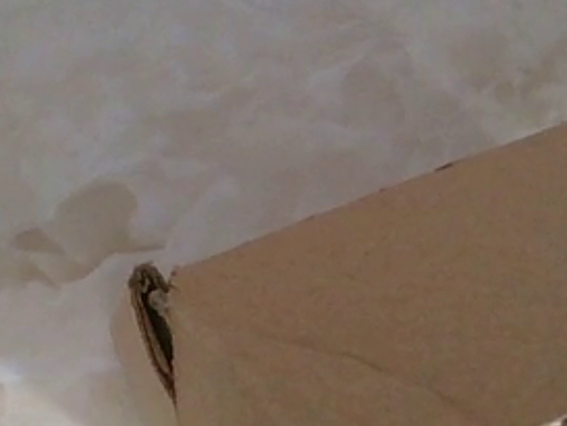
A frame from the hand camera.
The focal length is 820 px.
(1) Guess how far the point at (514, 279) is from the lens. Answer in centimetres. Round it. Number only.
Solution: 10
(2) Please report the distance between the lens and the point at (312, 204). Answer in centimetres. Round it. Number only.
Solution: 27
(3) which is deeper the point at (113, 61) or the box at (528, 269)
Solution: point at (113, 61)
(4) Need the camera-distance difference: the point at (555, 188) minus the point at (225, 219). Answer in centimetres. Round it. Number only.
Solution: -15
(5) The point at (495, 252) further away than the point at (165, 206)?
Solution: no
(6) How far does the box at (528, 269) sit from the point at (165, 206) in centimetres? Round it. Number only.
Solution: 17
